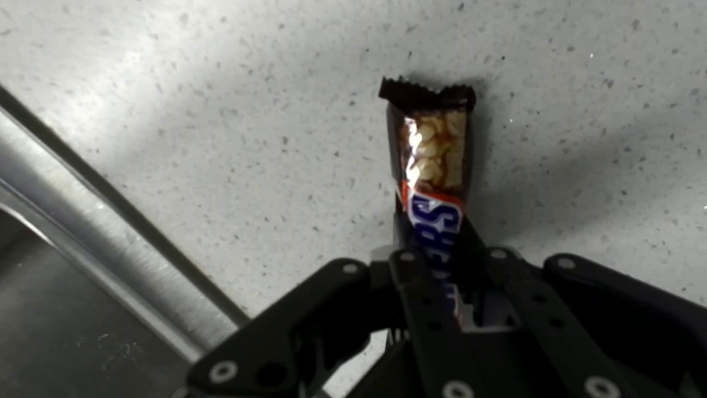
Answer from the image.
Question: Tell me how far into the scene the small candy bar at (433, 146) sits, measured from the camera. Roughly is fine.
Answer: 14 cm.

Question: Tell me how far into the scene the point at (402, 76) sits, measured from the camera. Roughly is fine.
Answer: 15 cm.

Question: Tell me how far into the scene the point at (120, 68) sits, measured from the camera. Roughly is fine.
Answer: 15 cm.

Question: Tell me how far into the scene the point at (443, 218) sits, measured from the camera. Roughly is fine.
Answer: 14 cm.

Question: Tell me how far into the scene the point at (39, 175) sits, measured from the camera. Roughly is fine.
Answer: 17 cm.

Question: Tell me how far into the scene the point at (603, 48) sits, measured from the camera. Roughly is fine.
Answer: 15 cm.

